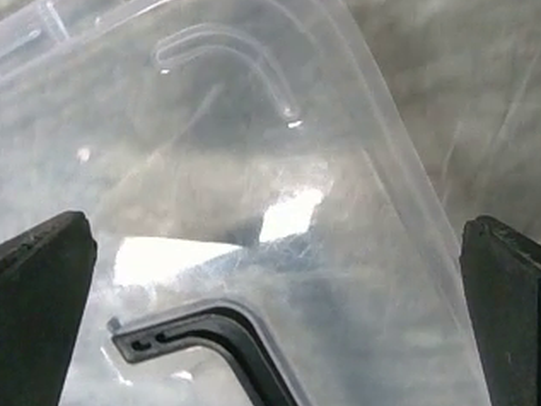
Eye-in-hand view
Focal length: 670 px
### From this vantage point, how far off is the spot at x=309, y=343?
Roughly 7.3 inches.

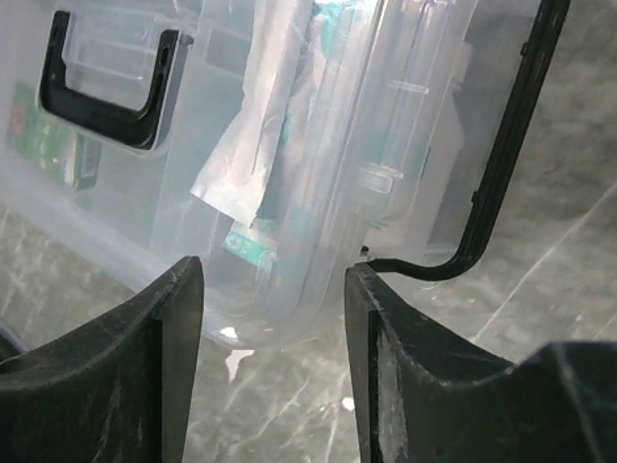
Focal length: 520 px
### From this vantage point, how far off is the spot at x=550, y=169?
Roughly 8.6 inches.

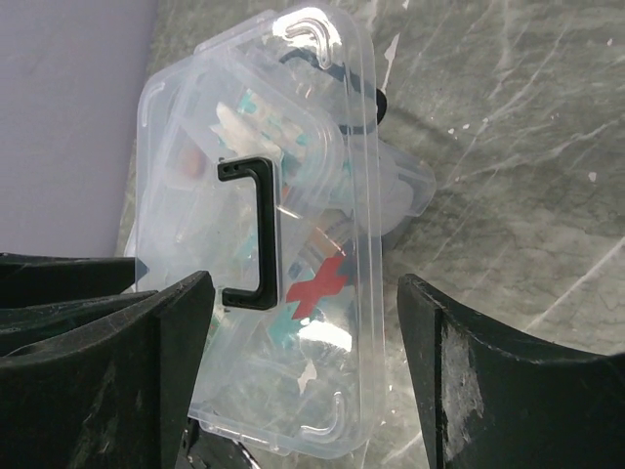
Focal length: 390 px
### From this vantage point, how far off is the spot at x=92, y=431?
Roughly 2.8 inches.

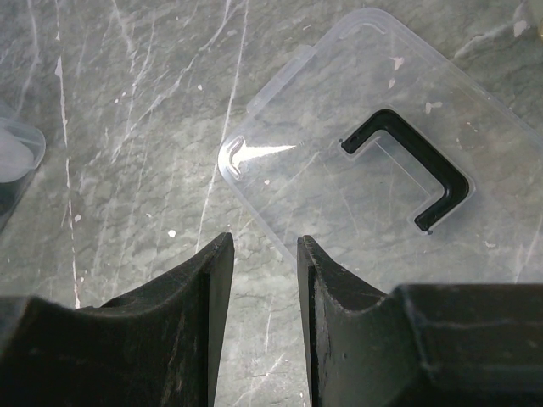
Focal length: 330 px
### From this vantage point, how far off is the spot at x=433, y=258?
Roughly 8.9 inches.

